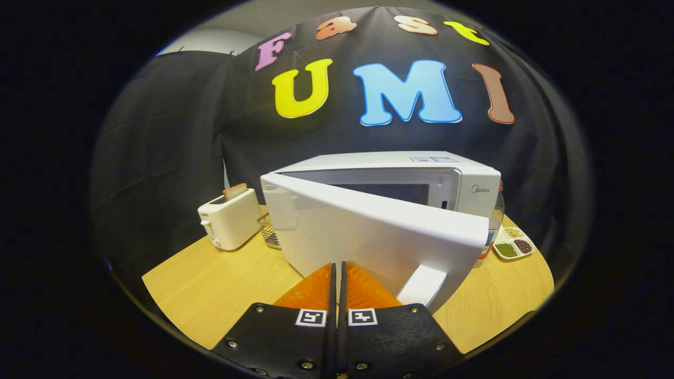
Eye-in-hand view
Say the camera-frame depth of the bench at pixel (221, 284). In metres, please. 0.289 metres
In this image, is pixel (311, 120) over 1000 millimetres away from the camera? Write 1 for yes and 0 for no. 0
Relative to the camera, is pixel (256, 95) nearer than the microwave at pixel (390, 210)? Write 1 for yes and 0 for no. 0
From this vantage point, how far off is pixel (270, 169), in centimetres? 77.1 centimetres
